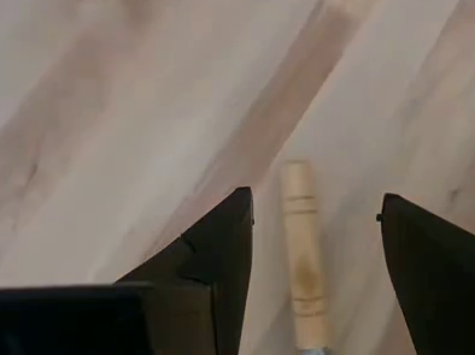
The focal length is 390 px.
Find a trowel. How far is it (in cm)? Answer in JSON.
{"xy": [304, 256], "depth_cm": 19.6}
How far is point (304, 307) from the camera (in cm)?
19.2
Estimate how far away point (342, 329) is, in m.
0.20
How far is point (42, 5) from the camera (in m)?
0.22
